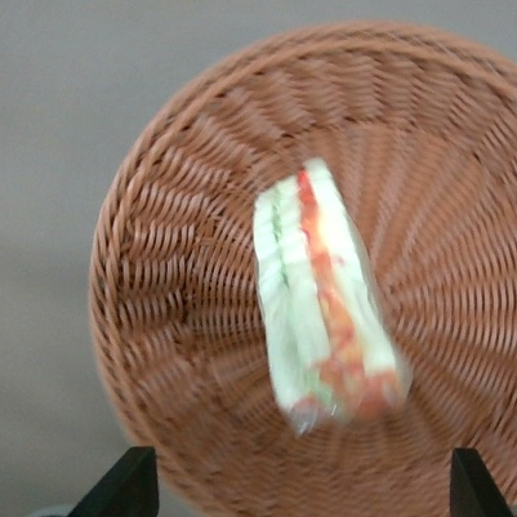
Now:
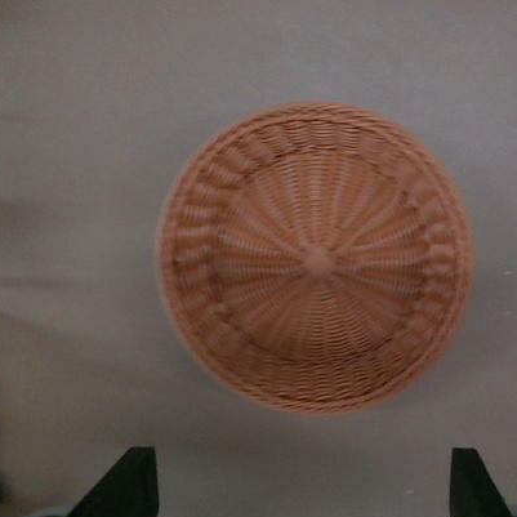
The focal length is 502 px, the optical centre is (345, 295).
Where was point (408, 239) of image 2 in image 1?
[516, 307]
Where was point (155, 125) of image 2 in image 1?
[163, 16]
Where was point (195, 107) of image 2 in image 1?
[236, 6]
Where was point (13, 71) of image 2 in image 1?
out of view
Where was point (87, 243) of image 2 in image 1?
out of view
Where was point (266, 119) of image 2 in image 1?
[355, 36]
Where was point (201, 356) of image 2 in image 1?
[122, 412]
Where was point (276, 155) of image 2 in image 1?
[346, 114]
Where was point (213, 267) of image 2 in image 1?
[189, 266]
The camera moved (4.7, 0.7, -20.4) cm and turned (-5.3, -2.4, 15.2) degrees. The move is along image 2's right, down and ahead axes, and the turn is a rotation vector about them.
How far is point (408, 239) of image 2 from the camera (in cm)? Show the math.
In image 1: (516, 307)
Lens distortion: small
Without the rotation = (516, 307) rotated by (5.3, 2.4, -15.2) degrees = (532, 212)
Shift in x = 532 − 408 = 124 px
Pixels from centre = 532 − 345 = 187 px
Depth = (focal length × move right − pixels from centre × move ahead) ÷ shift = (502 × 4.7 − 187 × (-20.4)) ÷ 124 = (2359.4 − (-3814.8)) ÷ 124 = 6174.2 ÷ 124 = 49.8 cm
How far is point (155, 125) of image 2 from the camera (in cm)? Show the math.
In image 1: (163, 16)
Lens distortion: small
Without the rotation = (163, 16) rotated by (5.3, 2.4, -15.2) degrees = (102, 16)
Shift in y = 16 − 125 = -109 px
Pixels from centre = 16 − 295 = -279 px
Depth = (focal length × move down − pixels from centre × move ahead) ÷ shift = (502 × 0.7 − (-279) × (-20.4)) ÷ (-109) = (351.4 − 5691.6) ÷ (-109) = -5340.2 ÷ (-109) = 49.0 cm
